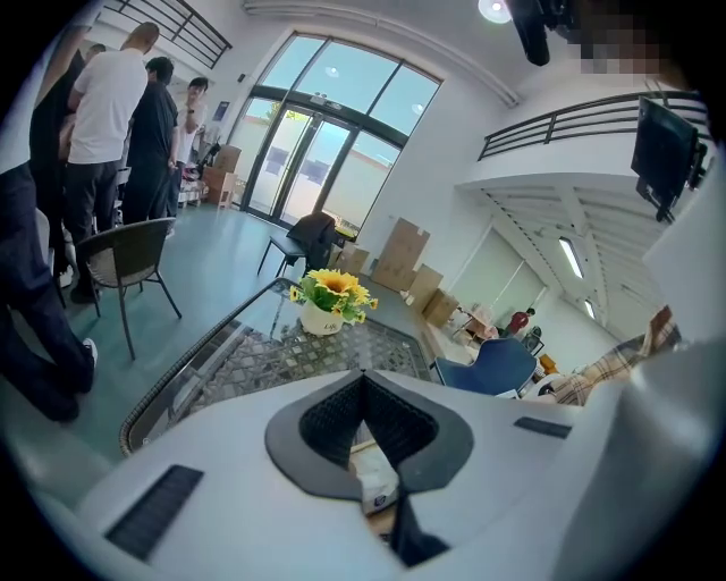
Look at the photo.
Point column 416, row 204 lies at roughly two hundred ninety-five centimetres from the camera.
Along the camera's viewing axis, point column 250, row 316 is forty centimetres out.
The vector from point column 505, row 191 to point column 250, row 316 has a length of three hundred sixty-seven centimetres.
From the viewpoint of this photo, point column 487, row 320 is two hundred ninety-two centimetres away.
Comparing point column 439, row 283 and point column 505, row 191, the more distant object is point column 439, row 283.
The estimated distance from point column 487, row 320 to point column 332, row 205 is three hundred eighty-three centimetres.
